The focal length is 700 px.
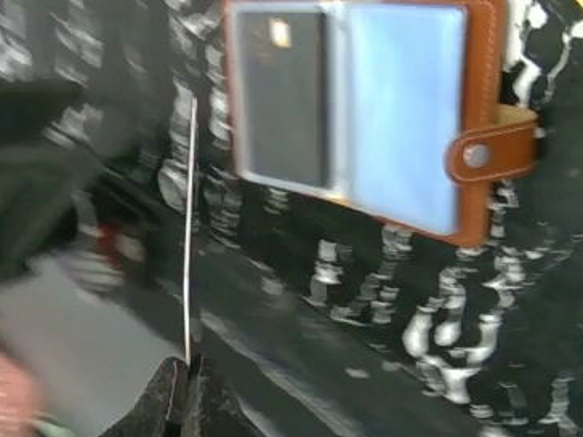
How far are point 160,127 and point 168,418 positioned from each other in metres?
0.38

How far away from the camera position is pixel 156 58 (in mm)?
445

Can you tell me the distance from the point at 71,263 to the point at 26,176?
363mm

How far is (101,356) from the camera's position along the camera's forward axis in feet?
2.17

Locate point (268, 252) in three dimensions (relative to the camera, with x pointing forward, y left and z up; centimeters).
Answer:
(42.7, 1.5, -2.1)

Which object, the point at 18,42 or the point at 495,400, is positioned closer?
the point at 495,400

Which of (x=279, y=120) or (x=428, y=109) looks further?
(x=279, y=120)

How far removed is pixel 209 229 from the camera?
1.518ft

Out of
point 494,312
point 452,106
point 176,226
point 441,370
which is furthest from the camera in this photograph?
point 176,226

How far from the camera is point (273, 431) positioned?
1.589ft

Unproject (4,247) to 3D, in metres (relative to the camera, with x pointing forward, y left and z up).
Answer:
(0.298, 0.128, -0.013)

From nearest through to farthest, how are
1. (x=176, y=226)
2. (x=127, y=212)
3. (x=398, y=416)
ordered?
(x=398, y=416) < (x=176, y=226) < (x=127, y=212)

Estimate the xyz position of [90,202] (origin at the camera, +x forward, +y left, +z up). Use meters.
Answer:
(0.559, 0.165, 0.013)

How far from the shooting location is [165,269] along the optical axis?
520mm

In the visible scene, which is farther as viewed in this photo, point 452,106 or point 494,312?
point 494,312

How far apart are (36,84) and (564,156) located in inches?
10.18

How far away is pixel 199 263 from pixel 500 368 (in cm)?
22.7

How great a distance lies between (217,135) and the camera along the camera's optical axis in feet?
1.40

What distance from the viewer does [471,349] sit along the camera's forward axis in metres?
0.34

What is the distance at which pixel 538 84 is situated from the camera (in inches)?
11.04

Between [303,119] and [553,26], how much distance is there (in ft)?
0.40

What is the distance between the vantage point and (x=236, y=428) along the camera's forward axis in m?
0.10

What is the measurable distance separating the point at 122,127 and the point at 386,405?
0.877ft
